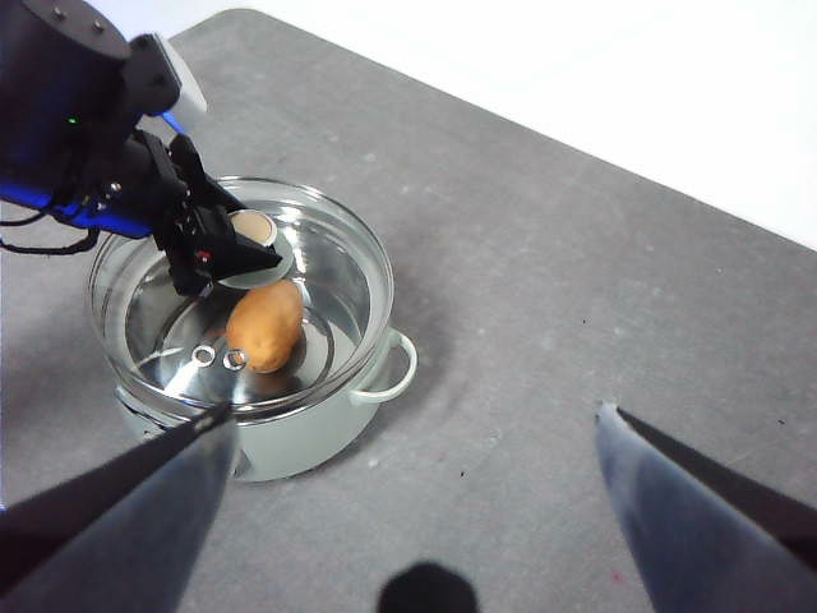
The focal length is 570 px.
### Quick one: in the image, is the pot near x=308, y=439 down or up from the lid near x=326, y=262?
Down.

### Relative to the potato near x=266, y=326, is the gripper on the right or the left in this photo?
Right.

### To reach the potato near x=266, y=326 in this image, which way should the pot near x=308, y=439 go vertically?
Up.

